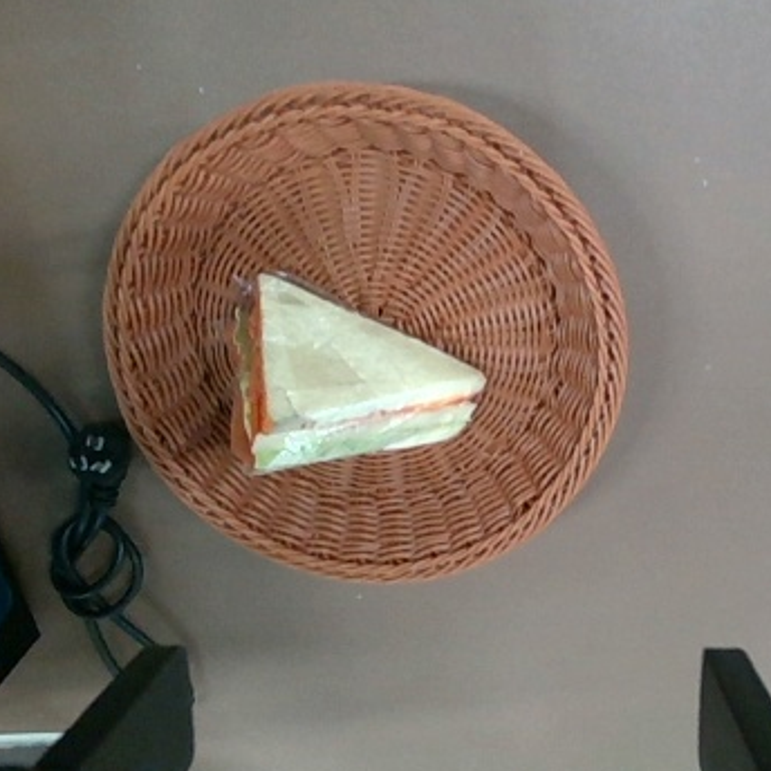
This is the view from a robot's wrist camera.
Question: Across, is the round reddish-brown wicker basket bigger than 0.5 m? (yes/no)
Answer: no

